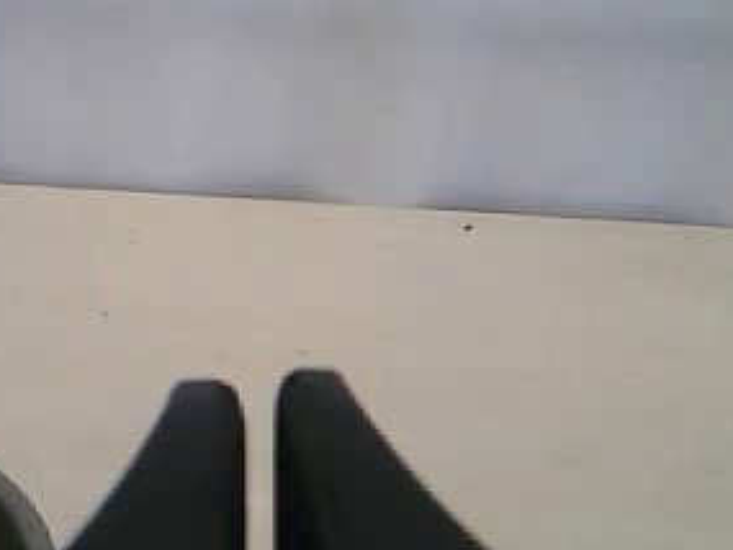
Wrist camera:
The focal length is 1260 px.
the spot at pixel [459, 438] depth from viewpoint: 53.1 centimetres
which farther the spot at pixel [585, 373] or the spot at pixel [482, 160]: The spot at pixel [482, 160]
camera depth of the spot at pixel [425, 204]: 72.7 centimetres
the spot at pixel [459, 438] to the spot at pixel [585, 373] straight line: 8.4 centimetres
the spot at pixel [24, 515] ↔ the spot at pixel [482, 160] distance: 39.0 centimetres
